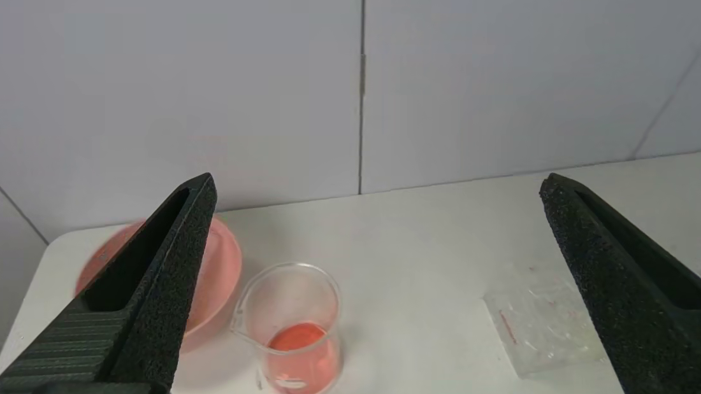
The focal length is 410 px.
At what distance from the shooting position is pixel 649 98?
0.51m

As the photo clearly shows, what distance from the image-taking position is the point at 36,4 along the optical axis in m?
0.32

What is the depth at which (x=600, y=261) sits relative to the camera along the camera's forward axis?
0.09 meters

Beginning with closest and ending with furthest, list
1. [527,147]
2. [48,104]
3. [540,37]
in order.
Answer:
[48,104]
[540,37]
[527,147]

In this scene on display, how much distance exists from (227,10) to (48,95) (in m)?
0.19

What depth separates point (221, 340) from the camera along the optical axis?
0.41m

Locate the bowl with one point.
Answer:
(226, 272)

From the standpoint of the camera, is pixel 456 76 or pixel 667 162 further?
pixel 667 162

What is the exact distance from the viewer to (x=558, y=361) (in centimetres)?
38.8

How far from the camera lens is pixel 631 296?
81 mm

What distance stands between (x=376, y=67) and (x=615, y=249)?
0.36 metres

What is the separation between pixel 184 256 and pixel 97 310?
0.079 ft

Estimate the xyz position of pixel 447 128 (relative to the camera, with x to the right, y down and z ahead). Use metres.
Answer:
(0.116, -0.081, 0.493)

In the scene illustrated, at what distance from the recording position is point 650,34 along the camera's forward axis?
0.45 metres

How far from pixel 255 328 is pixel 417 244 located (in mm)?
216

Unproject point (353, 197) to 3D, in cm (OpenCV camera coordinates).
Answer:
(0.4, 0.0, 54.6)

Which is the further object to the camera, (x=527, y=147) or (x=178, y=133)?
(x=527, y=147)

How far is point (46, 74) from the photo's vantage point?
0.36 meters
